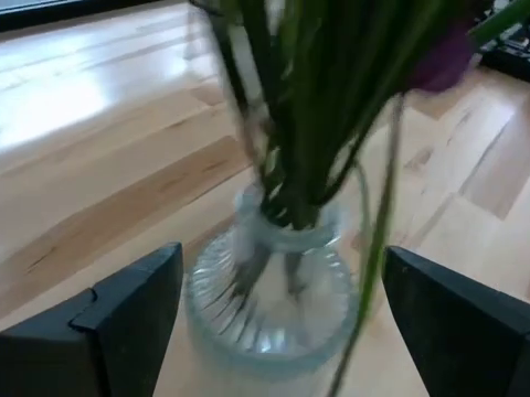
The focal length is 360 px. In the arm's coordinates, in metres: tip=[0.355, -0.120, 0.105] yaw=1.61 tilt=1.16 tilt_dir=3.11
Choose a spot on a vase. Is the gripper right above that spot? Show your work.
Vase: pixel (276, 343)
Spot straight below the gripper: (288, 263)
Offset right in the image ≈ -0.001 m
Offset up in the image ≈ -0.016 m
Image right, in the arm's axes = (cos(yaw), sin(yaw)) = (cos(1.61), sin(1.61)) = (-0.039, 0.999)
Image up, in the arm's axes = (-sin(yaw), cos(yaw)) = (-0.999, -0.039)
Move = offset right * image right + offset up * image up = -0.001 * (-0.039, 0.999) + (-0.016) * (-0.999, -0.039) = (0.016, 0.000) m
Target = tip + move = (0.355, -0.120) + (0.016, 0.000) = (0.371, -0.120) m
Distance to move = sqrt(0.016^2 + 0.000^2) = 0.016 m
Lined up (within 0.02 m)? 0.016 < 0.02, so yes
